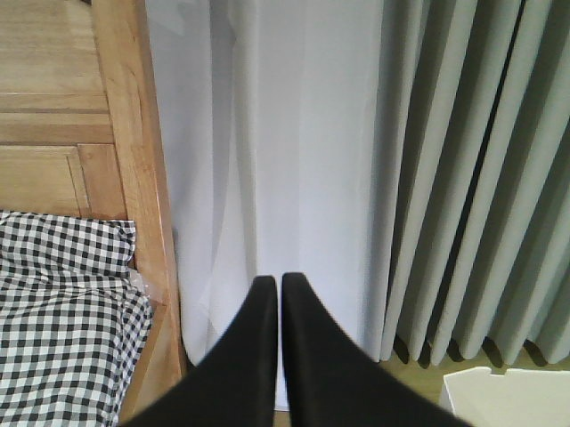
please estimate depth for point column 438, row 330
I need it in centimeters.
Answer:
118.5 centimeters or so.
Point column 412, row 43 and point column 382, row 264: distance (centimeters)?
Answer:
The distance is about 51.5 centimeters.
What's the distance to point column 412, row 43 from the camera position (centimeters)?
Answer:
That's 83.7 centimeters.
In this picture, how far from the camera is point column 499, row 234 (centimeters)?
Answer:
Roughly 107.8 centimeters.
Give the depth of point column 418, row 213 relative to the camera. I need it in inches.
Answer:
I'd estimate 40.0 inches.
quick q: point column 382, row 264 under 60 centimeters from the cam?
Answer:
No.
